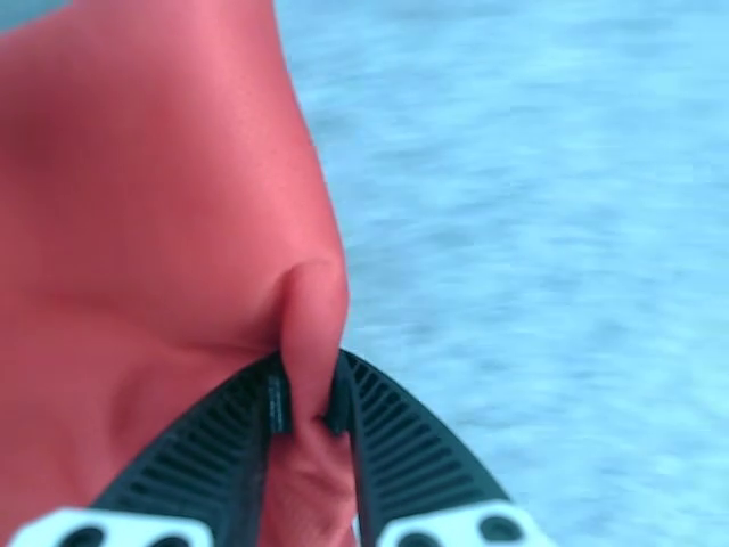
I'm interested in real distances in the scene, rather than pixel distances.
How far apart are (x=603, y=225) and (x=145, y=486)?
0.126 metres

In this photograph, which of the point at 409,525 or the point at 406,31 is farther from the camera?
the point at 406,31

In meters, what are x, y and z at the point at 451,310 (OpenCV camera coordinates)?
(0.027, 0.012, 0.149)

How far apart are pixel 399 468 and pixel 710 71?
129 mm

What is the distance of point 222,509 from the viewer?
0.080 meters

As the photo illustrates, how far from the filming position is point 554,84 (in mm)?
138

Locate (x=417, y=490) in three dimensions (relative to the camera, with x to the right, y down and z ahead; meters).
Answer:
(0.010, 0.036, 0.084)

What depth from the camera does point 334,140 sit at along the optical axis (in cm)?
14.6

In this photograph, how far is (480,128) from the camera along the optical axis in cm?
14.2

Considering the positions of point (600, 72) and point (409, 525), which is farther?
point (600, 72)

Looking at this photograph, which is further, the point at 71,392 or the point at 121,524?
the point at 71,392

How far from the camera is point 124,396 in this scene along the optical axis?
142 millimetres

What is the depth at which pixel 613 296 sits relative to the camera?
144 millimetres

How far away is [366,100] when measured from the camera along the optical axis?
144mm

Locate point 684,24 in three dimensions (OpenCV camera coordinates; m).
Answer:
(0.084, -0.063, 0.133)

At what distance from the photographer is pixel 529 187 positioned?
5.61 inches

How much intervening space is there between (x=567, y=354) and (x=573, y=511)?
1.85 inches

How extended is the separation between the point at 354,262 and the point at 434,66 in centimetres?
5.8

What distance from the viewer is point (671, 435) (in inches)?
5.76

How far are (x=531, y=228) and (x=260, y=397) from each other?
0.086 m

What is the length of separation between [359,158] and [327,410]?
0.228 ft
